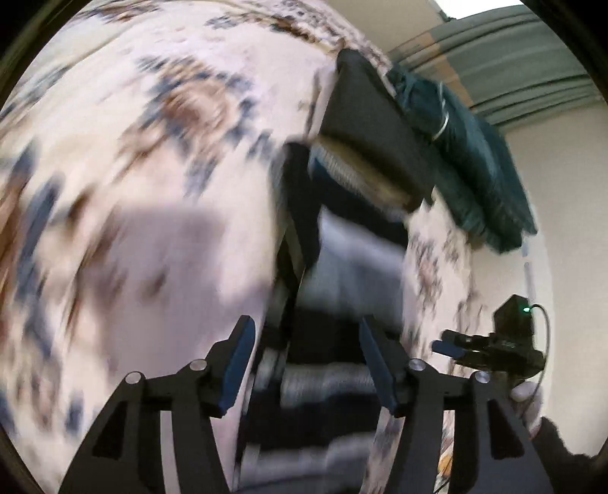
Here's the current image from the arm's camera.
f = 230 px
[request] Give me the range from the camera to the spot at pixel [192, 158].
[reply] about 18.6 centimetres
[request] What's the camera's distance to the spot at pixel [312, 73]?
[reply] about 37.2 centimetres
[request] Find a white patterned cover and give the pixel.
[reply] [144, 160]
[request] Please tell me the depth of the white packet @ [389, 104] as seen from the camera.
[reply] no white packet in view
